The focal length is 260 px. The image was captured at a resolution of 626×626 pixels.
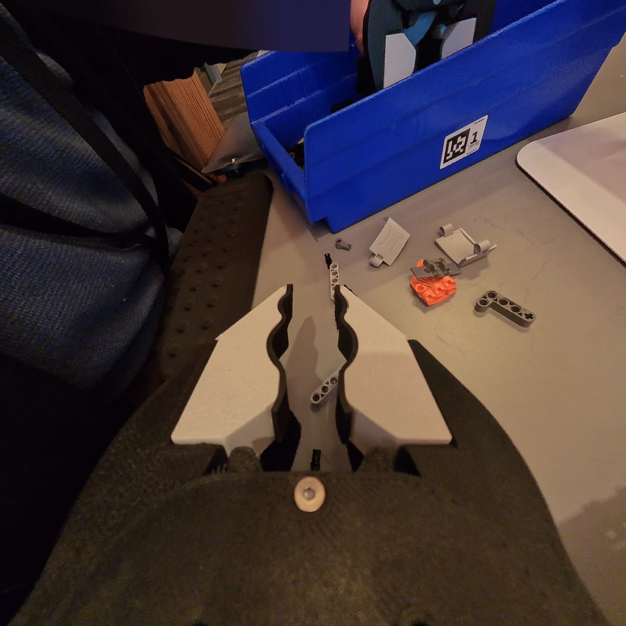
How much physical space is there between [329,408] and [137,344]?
157mm

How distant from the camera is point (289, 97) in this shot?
32.2 centimetres

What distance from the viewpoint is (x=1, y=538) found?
12.9cm

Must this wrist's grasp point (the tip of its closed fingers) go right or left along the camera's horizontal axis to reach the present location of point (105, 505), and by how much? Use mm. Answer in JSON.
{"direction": "left", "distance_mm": 41}

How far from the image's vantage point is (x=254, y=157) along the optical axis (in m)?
0.344

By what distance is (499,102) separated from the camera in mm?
214

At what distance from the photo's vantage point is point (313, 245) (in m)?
0.262

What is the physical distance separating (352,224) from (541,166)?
0.169 m

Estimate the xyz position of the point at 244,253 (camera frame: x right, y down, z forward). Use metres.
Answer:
(-0.067, -0.058, 0.257)

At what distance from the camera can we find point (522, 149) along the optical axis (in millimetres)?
248

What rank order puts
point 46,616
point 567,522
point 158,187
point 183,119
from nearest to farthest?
point 46,616 → point 567,522 → point 158,187 → point 183,119

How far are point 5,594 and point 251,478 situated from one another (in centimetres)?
21.0

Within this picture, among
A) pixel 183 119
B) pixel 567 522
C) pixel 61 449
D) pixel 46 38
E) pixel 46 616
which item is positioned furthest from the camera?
pixel 183 119

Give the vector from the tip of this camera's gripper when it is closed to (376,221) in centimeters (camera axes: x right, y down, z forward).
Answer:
(6.1, -7.4, 10.3)

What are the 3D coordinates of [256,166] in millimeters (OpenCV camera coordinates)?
(-81, -209, 375)

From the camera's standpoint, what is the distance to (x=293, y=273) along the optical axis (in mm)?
249

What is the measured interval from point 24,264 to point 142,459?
0.520 feet

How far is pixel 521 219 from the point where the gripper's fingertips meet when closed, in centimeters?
18.8

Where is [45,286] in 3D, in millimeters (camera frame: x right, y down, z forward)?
(-154, -15, 151)

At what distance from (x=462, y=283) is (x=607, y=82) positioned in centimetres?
29.7

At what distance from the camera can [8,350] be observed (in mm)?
134

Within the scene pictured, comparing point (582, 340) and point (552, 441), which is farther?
point (582, 340)

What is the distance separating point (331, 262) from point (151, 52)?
30.6 cm

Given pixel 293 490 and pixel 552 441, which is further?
pixel 552 441

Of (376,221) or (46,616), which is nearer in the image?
(46,616)

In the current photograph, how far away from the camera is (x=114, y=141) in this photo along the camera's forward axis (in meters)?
0.226

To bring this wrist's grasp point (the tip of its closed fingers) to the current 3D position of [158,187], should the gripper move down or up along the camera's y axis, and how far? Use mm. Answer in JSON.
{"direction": "up", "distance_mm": 144}
